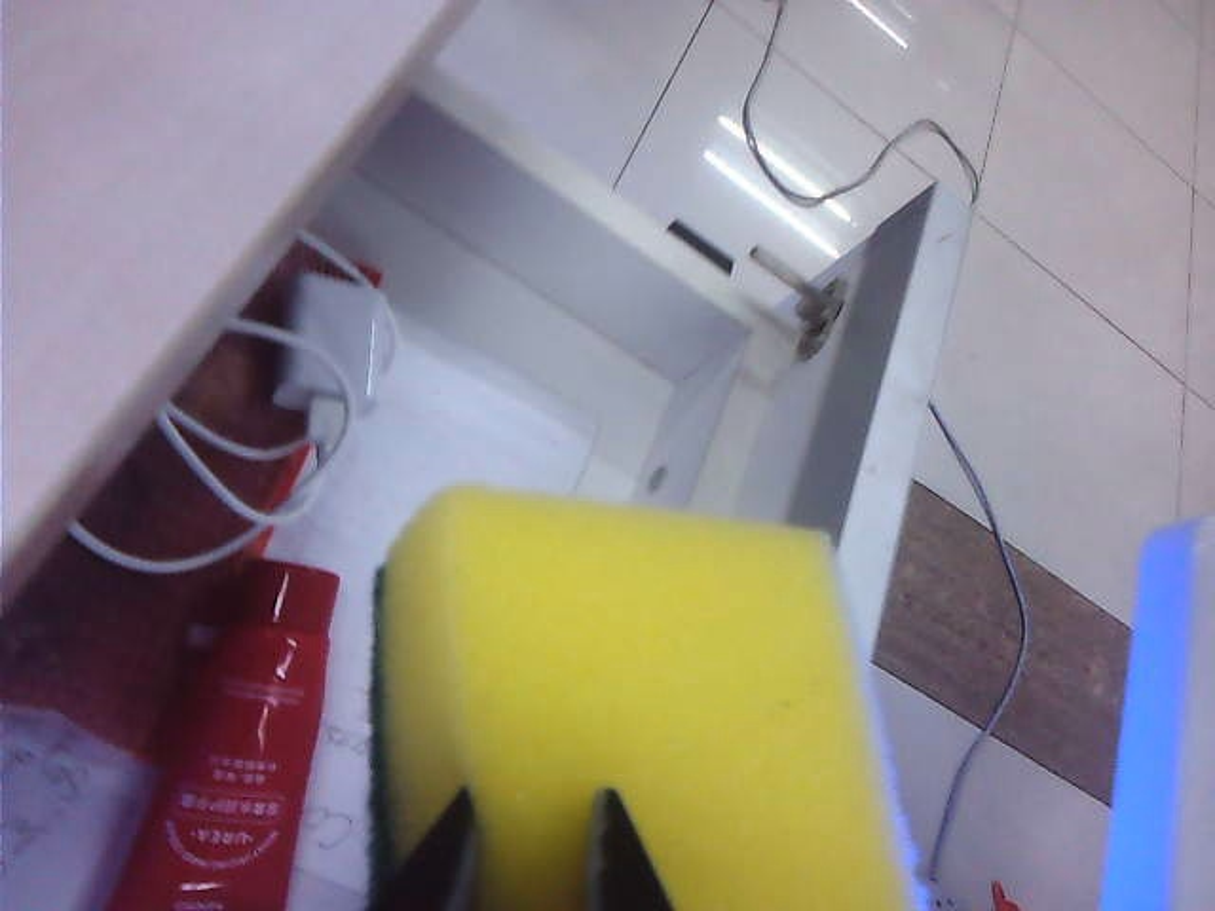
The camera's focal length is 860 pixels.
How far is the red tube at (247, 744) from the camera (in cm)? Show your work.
Real size ≈ 4.4 cm
Endpoints: (172, 731), (313, 757)
Size in the image = √((313 - 172)² + (757 - 731)²) = 143 px
Depth = focal length · real size / size in the image = 860 · 4.4 / 143 = 26.5 cm
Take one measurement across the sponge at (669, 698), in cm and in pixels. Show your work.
Real size ≈ 7.1 cm
Endpoints: (371, 698), (866, 698)
Size in the image = 866 - 371 = 495 px
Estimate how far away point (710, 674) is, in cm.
11.7
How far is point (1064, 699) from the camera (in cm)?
130.7
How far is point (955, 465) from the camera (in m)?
1.362
